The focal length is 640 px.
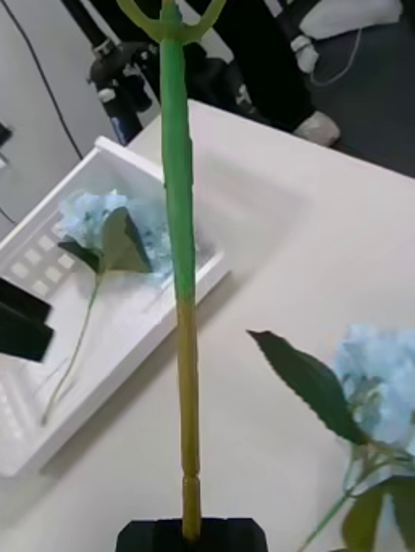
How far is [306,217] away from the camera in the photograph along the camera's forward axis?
0.704 metres

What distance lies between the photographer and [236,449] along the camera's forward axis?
22.58 inches

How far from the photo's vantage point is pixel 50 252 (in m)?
0.858

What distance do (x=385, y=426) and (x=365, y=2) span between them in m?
2.148

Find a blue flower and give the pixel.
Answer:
[183,238]

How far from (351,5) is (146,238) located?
1848 millimetres

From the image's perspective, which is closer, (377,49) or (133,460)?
(133,460)

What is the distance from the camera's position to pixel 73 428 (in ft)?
2.197

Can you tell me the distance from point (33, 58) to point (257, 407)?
6.415 ft

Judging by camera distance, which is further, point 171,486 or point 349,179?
point 349,179

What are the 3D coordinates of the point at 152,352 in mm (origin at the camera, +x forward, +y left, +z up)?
(710, 61, -84)

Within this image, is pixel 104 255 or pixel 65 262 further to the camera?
pixel 65 262

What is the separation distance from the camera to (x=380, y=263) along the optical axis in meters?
0.608

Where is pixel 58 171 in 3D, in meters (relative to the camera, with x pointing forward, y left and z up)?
(2.431, 0.579, 0.408)

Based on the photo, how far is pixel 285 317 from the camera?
0.634 metres

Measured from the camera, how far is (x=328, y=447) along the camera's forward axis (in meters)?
0.526

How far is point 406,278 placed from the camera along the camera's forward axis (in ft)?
1.907

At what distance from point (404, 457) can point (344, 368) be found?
7.8 centimetres
